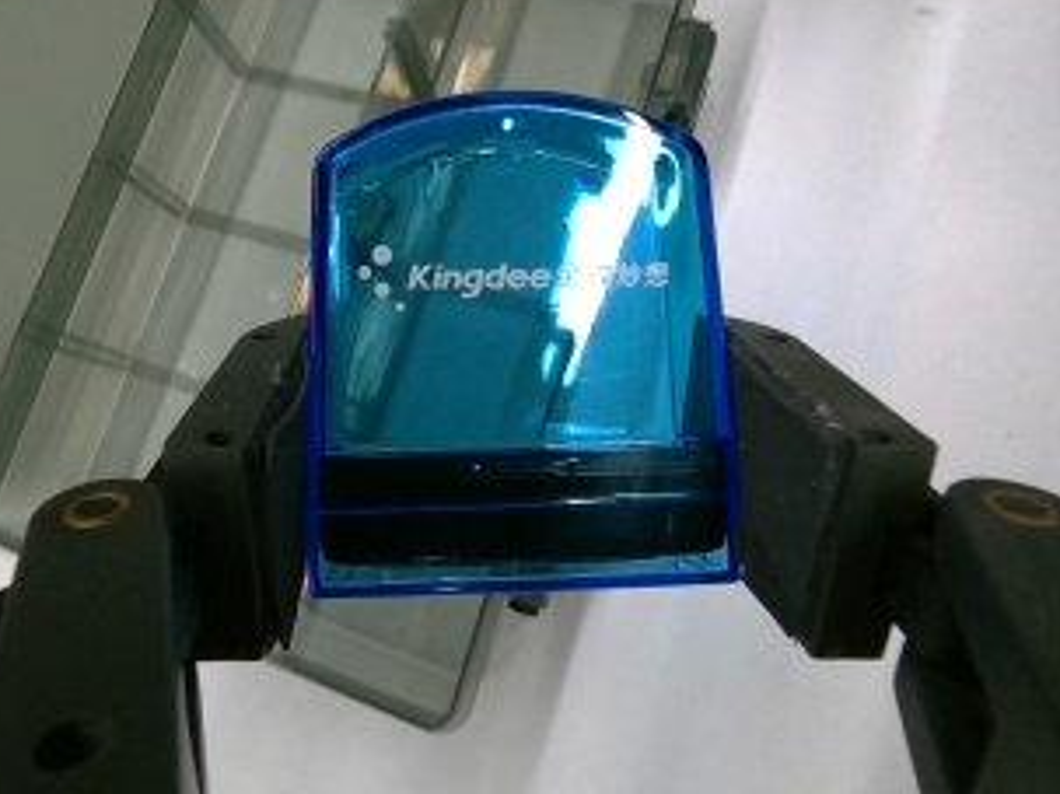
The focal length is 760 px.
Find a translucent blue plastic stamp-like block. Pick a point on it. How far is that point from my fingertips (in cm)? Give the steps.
Where the fingertips would meet: at (530, 417), depth: about 11.2 cm
Translucent blue plastic stamp-like block: at (519, 463), depth: about 8.1 cm
Ahead = object depth - fingertip depth = 8.1 - 11.2 = -3.1 cm
Right of the fingertips: about -0.4 cm
Down from the fingertips: about 0.3 cm
Straight-line distance = sqrt(ahead^2 + right^2 + down^2) = sqrt((-3.1)^2 + (-0.4)^2 + 0.3^2) = 3.1 cm
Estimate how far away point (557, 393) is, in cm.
8.3
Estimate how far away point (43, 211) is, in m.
0.24
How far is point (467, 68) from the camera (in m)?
0.22
